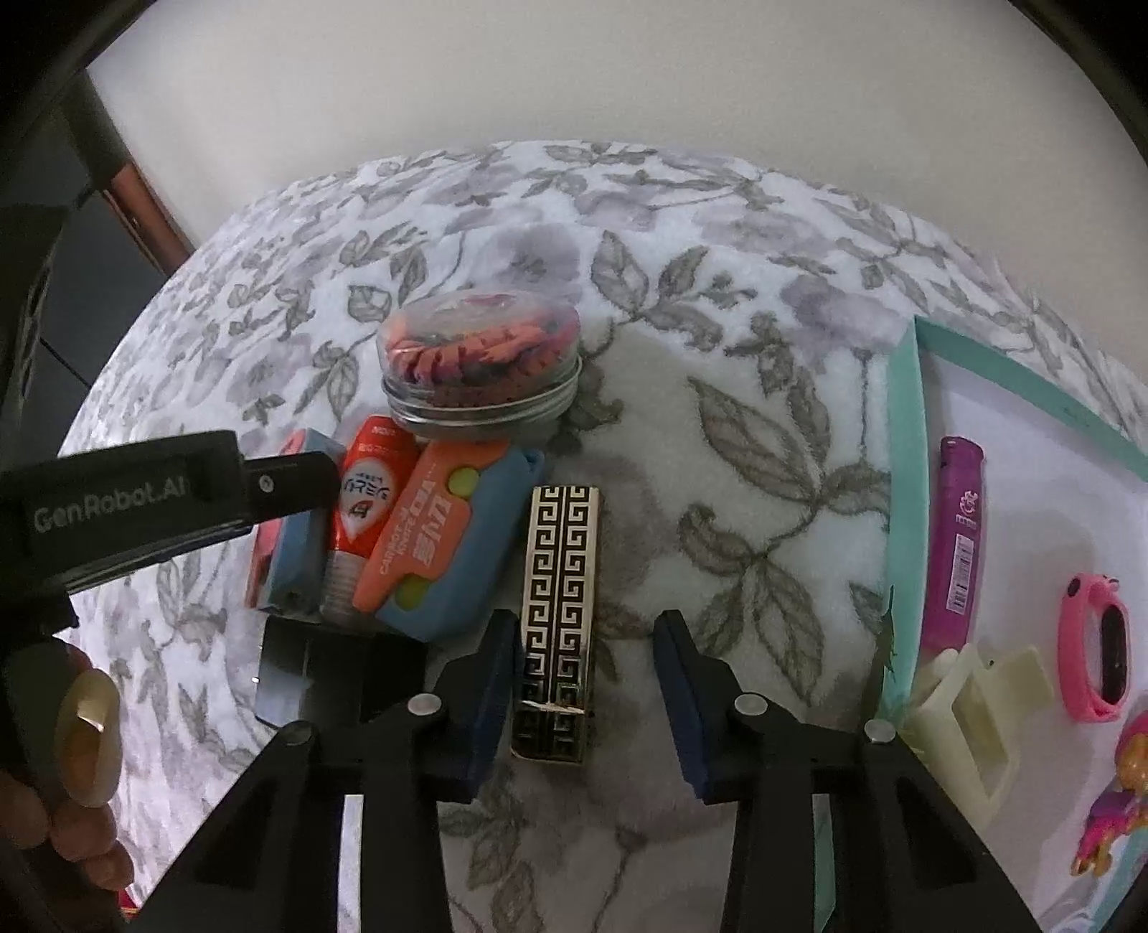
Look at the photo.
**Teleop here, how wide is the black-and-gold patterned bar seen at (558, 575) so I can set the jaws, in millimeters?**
~20 mm

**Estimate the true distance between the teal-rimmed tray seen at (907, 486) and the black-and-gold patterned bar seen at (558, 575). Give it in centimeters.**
~11.0 cm

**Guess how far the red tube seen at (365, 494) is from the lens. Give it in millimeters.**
~134 mm

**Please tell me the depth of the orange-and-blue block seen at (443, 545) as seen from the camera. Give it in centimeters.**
~12.1 cm

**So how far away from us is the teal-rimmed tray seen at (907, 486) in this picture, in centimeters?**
~11.0 cm

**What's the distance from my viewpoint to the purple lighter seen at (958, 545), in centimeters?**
~10.3 cm

